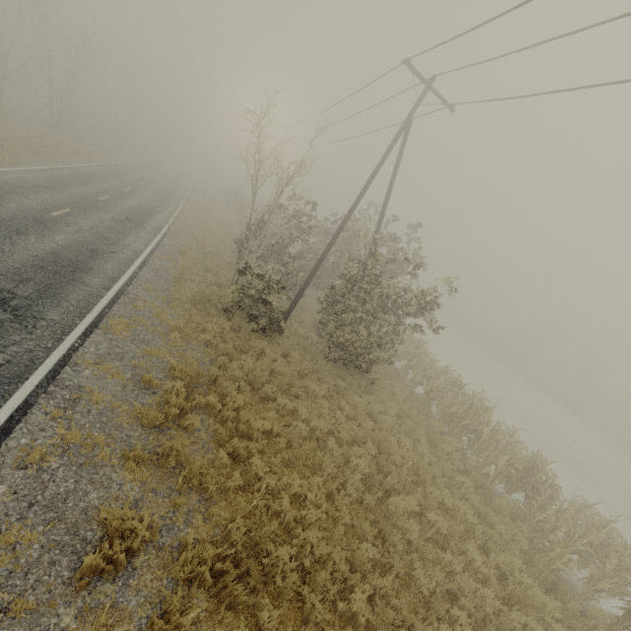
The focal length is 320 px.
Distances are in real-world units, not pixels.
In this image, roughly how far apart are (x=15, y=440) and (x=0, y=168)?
58.1ft

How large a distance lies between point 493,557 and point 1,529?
33.3 feet

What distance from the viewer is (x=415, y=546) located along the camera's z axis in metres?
7.27

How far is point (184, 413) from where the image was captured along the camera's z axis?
749 centimetres

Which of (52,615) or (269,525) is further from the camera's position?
(269,525)

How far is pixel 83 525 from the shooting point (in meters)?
4.64

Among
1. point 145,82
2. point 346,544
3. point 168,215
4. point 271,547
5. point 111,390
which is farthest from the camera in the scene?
point 145,82

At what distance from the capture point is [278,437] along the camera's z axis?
845 cm

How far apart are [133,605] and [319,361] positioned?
9844 mm

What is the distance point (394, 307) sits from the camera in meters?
12.8

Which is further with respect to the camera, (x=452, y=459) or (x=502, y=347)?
(x=502, y=347)

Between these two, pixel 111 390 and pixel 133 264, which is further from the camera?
pixel 133 264

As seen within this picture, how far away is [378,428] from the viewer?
36.7 ft

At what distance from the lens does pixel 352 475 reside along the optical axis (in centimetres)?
806

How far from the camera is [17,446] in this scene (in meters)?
5.10

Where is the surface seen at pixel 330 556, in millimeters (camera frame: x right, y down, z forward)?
(280, 4411, 5773)

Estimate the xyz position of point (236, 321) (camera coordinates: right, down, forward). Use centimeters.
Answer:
(-326, 26, 1297)

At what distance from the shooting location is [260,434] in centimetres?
796

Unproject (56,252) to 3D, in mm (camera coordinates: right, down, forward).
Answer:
(-8690, -2102, 10594)

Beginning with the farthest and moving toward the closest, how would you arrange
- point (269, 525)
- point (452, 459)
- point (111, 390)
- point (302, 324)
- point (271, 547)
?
point (302, 324)
point (452, 459)
point (111, 390)
point (269, 525)
point (271, 547)

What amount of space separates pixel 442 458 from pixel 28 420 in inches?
466
